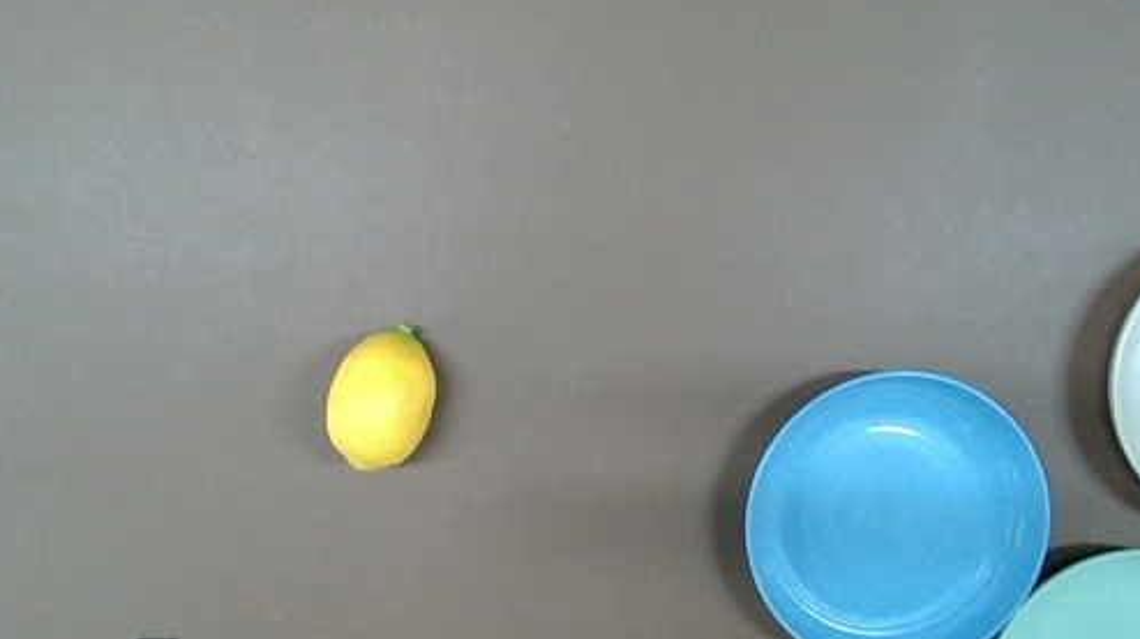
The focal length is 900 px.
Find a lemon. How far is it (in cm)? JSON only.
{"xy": [381, 400], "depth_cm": 52.9}
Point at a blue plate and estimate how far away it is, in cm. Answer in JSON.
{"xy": [898, 504], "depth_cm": 58.8}
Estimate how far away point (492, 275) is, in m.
0.585
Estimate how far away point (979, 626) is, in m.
0.580
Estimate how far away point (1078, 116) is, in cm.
57.7
